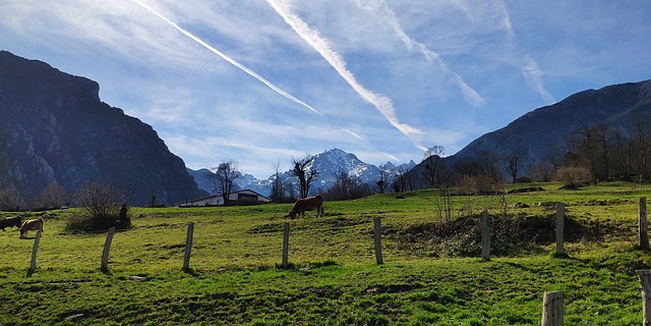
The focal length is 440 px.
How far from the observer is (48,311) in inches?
545

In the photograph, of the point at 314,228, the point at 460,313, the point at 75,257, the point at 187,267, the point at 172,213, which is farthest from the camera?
the point at 172,213

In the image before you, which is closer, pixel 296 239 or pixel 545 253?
pixel 545 253

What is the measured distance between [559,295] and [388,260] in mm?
14755

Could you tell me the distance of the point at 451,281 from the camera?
1396cm

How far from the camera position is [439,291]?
512 inches

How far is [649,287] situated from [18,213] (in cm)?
8394

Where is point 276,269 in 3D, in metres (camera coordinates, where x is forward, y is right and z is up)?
(17.81, -1.99, -4.29)

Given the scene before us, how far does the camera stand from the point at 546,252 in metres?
20.1

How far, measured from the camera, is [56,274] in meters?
19.0

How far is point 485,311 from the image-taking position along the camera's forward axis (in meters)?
11.4

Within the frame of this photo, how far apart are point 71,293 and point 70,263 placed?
8.70 meters

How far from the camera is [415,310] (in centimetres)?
1185

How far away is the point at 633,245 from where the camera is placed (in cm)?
1616

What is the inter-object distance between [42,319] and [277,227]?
897 inches

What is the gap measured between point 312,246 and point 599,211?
59.5 feet

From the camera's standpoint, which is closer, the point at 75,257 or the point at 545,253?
the point at 545,253

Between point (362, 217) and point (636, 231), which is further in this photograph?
point (362, 217)

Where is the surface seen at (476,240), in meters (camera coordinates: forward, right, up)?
(23.48, 8.03, -4.14)

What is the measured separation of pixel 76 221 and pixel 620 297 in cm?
4975

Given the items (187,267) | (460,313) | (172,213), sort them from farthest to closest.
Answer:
(172,213)
(187,267)
(460,313)

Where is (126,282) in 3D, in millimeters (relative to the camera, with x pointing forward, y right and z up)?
(16625, -7484, -4498)

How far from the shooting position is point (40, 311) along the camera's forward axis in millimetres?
13922
